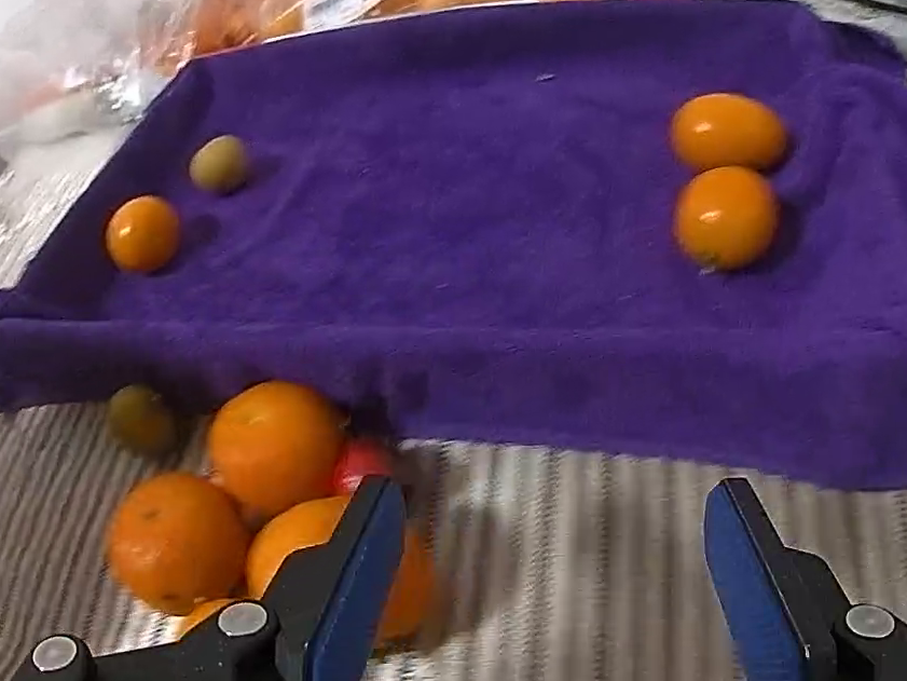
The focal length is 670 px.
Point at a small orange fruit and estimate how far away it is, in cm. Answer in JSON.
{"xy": [728, 213], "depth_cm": 19.3}
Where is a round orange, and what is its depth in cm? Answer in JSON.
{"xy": [176, 533], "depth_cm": 14.5}
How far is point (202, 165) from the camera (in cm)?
26.9
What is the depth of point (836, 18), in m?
0.278
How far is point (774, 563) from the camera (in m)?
0.087
